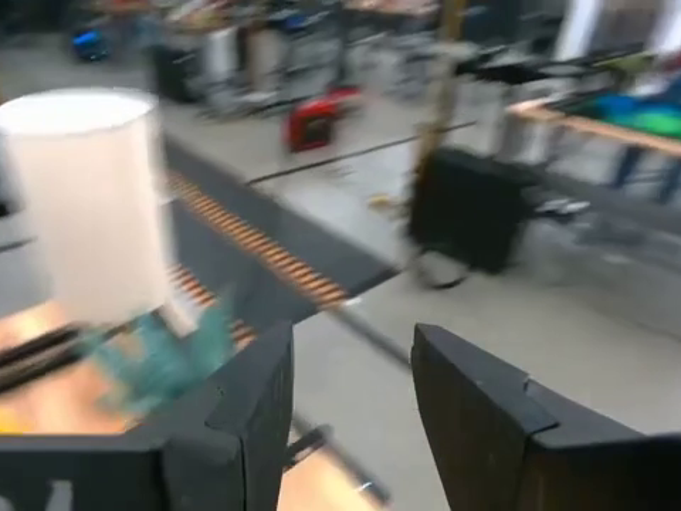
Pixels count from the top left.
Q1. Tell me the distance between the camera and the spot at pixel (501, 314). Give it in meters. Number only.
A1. 2.26

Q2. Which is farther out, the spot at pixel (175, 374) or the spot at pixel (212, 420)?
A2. spot at pixel (175, 374)

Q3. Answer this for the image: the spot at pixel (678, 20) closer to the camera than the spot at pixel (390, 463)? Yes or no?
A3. No

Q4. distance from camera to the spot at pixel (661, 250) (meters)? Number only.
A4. 2.74

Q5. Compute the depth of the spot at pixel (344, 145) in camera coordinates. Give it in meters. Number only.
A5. 4.18

